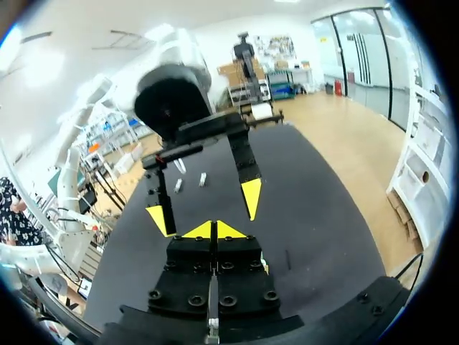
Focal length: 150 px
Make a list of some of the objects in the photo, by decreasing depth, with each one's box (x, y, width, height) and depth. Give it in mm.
cardboard box: [275, 60, 14, 10], 3059 mm
cardboard box: [219, 67, 46, 20], 2939 mm
cardboard box: [217, 58, 44, 17], 2811 mm
red fire extinguisher: [334, 80, 8, 16], 2624 mm
small silver metal part: [199, 172, 8, 16], 462 mm

